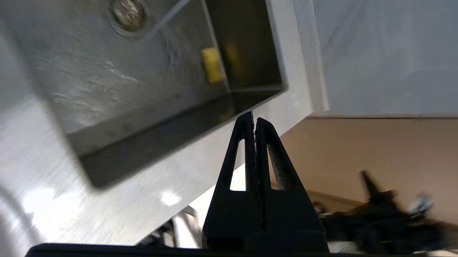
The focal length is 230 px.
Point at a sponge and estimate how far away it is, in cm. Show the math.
Location: (212, 69)
Opposite edges: (207, 48), (217, 83)
Size in the image = √((217 − 207)² + (83 − 48)²) = 36 px
True size ≈ 11.0 cm
Distance from the camera = focal length × true size ÷ size in the image = 230 × 11.0 ÷ 36 = 70.3 cm
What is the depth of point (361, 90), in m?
0.611
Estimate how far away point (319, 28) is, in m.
0.625
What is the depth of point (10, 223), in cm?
24.6
